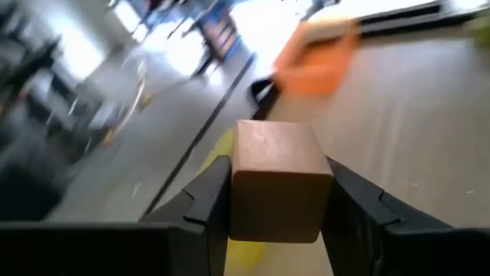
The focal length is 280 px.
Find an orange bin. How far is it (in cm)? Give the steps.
Pixel: (304, 72)
Endpoints: (277, 57), (351, 57)
Apparent span = 351 - 277 = 74 px
Real span ≈ 14.3 cm
Distance = focal length · real span / apparent span = 280 · 14.3 / 74 = 54.1 cm
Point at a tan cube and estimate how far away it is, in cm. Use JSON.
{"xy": [281, 169], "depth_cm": 8.1}
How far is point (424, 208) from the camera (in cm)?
31.4
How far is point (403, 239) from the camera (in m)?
0.051
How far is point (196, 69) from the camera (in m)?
3.106
